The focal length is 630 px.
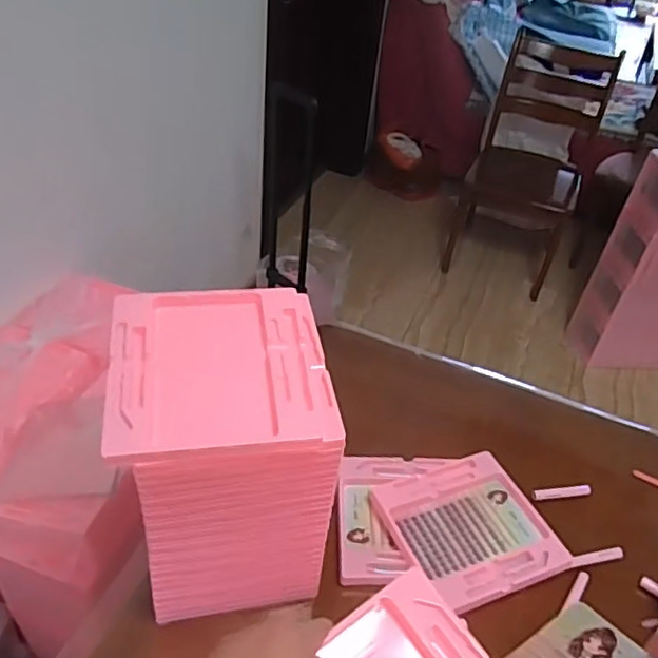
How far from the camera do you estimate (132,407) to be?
0.568 m

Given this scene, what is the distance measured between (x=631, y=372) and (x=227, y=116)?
1780mm

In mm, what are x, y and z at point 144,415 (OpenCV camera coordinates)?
(-165, 78, 566)

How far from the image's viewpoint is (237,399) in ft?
1.952

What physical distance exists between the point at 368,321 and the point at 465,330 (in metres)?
0.399

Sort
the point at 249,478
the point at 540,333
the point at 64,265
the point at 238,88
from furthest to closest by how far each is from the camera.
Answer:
the point at 540,333, the point at 238,88, the point at 64,265, the point at 249,478

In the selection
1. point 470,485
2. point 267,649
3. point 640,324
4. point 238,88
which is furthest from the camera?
point 640,324

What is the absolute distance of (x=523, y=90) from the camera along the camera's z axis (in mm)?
2638

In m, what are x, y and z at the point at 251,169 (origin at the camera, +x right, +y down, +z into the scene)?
(-0.263, -0.543, 2.152)

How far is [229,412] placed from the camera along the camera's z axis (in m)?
0.583

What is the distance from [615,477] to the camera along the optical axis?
98.1 centimetres

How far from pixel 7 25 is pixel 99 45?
0.272 meters

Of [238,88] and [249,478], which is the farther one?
[238,88]

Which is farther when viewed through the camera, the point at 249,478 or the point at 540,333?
the point at 540,333

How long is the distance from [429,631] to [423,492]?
342mm

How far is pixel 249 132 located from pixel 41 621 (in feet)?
4.854

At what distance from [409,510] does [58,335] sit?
2.626 ft

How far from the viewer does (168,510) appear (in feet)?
2.027

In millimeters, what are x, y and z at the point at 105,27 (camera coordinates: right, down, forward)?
(-482, -651, 1368)

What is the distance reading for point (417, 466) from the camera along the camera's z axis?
912 mm

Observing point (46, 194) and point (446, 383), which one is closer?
point (446, 383)

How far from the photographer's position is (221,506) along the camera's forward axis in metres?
0.640

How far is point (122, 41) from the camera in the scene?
4.670ft
